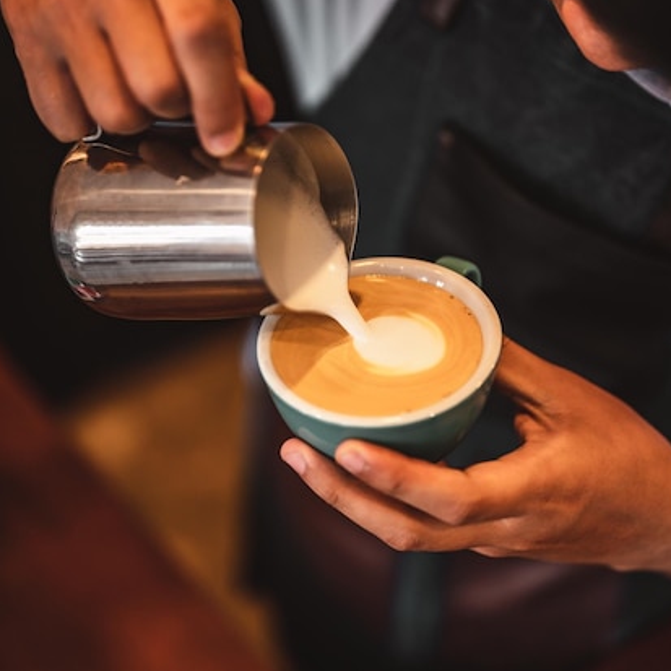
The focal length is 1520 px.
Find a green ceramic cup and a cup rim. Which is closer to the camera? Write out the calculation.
Green ceramic cup: pixel (416, 423), depth ≈ 54.5 cm
Cup rim: pixel (423, 277), depth ≈ 62.8 cm
Depths: 54.5 < 62.8
Answer: green ceramic cup
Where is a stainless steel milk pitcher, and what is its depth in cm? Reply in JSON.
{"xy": [186, 218], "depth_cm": 54.9}
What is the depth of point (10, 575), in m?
0.79
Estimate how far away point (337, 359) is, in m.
0.61
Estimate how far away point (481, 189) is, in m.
0.74
